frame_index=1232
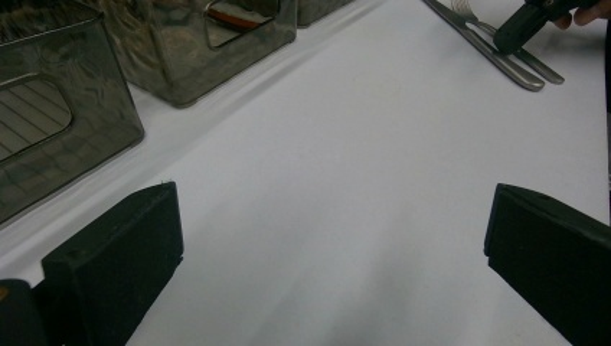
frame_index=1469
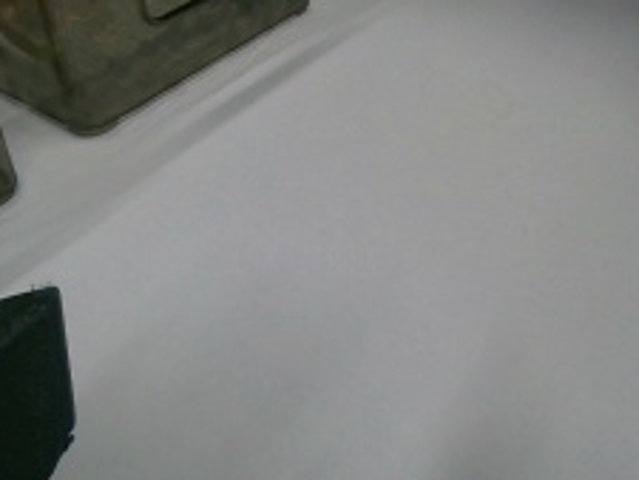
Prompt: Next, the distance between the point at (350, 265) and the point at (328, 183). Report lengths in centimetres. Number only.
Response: 4.1

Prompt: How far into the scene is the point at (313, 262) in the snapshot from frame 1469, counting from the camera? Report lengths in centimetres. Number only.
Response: 19.0

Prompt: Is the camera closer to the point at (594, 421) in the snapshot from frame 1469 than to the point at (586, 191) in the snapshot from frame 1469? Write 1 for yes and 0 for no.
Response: 1

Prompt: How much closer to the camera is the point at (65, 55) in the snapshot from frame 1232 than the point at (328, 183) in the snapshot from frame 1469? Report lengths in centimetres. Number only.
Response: 7.5

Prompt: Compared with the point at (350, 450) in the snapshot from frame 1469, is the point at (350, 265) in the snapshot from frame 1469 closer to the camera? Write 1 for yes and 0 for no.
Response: 0

